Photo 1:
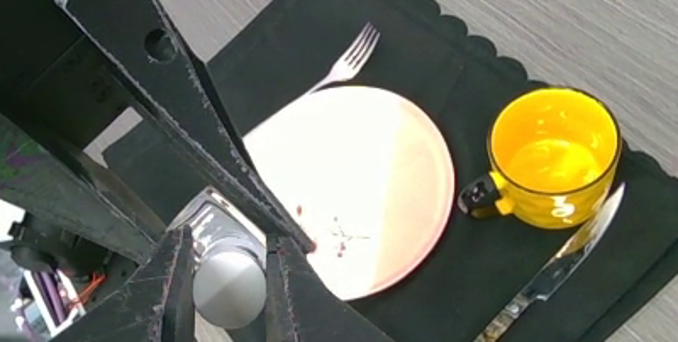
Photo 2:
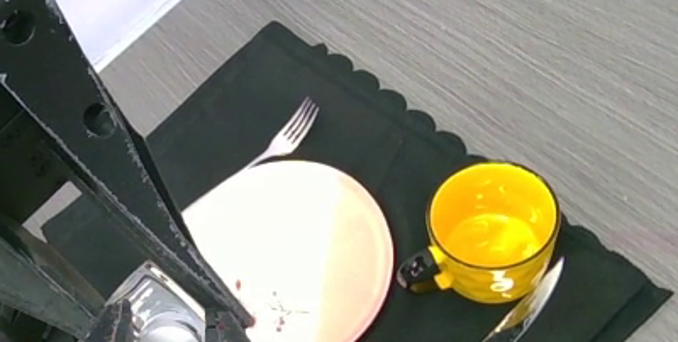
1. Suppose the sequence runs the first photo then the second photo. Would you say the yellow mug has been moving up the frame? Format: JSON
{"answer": "no"}
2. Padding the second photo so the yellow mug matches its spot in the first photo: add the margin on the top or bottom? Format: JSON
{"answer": "bottom"}
